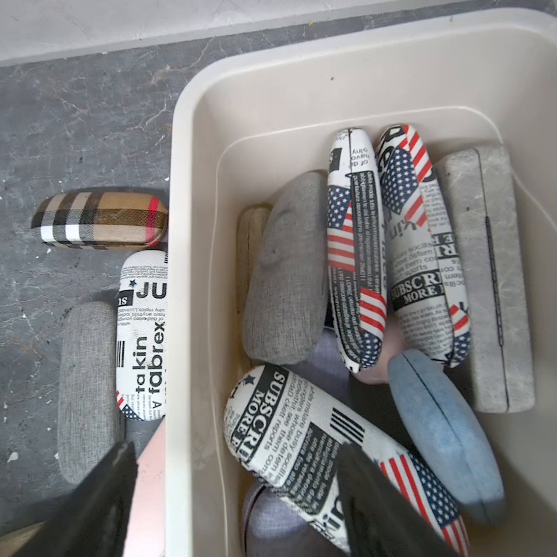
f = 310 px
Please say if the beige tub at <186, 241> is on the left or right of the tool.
left
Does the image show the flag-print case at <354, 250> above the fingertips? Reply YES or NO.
YES.
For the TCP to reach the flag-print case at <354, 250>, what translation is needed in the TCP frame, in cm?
7.3 to the right, 1.2 up, 12.8 forward
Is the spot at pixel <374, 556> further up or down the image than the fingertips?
Down.
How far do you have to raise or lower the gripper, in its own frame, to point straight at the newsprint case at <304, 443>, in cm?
6.6 down
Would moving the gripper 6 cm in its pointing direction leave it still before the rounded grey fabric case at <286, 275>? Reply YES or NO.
YES.
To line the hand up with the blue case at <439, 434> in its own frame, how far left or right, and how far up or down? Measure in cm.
10.0 to the right, 4.8 down
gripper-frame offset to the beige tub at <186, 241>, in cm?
3.1 to the left, 3.0 up, 9.7 forward
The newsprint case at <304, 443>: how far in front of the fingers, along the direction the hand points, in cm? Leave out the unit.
5.4
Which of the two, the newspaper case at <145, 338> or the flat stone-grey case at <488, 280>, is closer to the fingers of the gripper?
flat stone-grey case
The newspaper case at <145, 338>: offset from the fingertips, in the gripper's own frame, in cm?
9.5 to the left, 9.7 down, 18.5 forward
